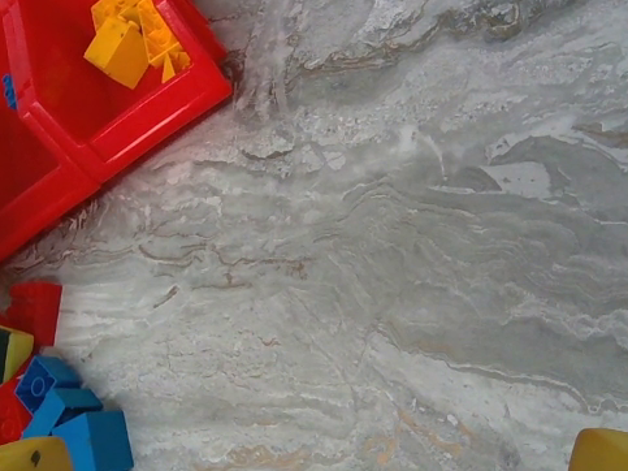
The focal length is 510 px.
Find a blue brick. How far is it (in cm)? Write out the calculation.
Pixel: (64, 402)
Edges: (48, 392), (62, 421)
Apparent span = sqrt((62 - 48)^2 + (421 - 392)^2) = 32 px
Real span ≈ 2.2 cm
Depth = focal length * real span / apparent span = 510 * 2.2 / 32 = 35.1 cm
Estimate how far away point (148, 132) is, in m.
0.34
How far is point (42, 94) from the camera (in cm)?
33.9
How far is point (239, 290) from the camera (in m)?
0.33
